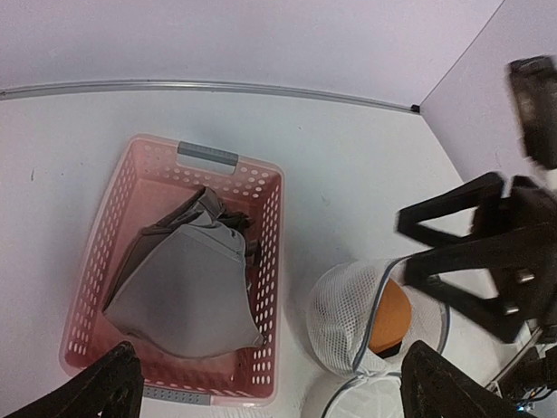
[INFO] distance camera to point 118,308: 0.27 meters
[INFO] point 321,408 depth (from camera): 0.34 meters
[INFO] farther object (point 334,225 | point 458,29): point 458,29
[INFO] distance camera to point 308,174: 0.54 meters
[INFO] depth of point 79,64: 0.47 meters
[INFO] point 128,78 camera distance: 0.54 meters
